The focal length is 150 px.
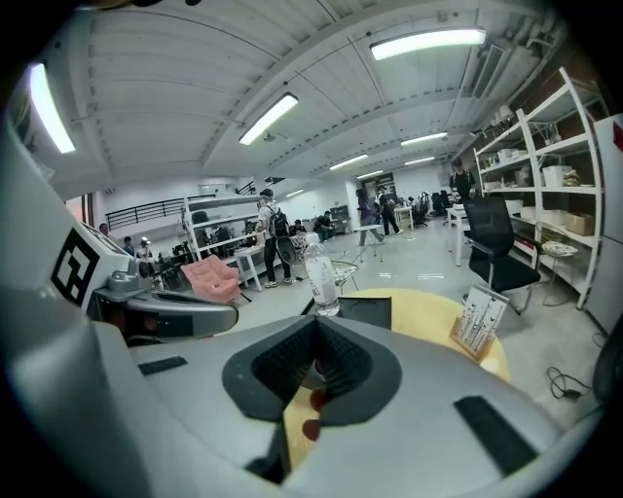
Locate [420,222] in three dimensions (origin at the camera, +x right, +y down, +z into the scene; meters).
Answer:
(3.864, -0.820, 4.750)

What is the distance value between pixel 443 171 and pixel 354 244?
4.585 metres

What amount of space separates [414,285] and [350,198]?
401.7 cm

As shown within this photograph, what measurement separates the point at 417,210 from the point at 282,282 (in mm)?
5101

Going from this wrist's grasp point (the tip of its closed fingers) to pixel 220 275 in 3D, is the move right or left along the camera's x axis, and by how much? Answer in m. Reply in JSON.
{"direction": "left", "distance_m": 1.564}

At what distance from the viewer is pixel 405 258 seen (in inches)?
100.06

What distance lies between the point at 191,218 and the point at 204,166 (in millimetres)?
1378

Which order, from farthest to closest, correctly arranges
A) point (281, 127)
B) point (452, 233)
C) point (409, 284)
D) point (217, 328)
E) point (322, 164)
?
point (322, 164) → point (452, 233) → point (281, 127) → point (409, 284) → point (217, 328)

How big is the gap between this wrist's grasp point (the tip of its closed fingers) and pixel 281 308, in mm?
2028

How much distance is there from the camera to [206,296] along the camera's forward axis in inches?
65.96

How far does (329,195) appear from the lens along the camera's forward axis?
5.087 m

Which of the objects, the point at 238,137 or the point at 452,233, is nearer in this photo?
the point at 238,137

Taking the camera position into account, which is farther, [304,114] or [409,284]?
[304,114]

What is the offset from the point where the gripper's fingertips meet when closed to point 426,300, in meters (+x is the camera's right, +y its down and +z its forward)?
(0.385, 0.137, 0.306)

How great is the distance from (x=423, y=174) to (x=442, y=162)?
915mm

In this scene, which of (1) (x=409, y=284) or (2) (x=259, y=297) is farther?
(2) (x=259, y=297)

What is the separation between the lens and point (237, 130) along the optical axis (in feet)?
6.837

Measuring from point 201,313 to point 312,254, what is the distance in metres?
0.272

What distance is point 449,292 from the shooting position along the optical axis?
1.310 m

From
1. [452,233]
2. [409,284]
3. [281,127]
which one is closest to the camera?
[409,284]

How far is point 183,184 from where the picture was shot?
5975 mm

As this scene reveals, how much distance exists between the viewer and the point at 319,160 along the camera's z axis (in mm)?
4686

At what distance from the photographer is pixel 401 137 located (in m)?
3.461

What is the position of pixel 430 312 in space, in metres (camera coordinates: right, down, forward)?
(0.351, 0.209, 0.357)

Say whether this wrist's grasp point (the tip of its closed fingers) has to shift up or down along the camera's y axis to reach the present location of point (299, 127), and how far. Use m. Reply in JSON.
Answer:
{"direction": "up", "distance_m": 2.479}

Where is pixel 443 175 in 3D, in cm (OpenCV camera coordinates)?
(483.4, -261.0, 421.2)

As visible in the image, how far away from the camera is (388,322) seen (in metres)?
0.298
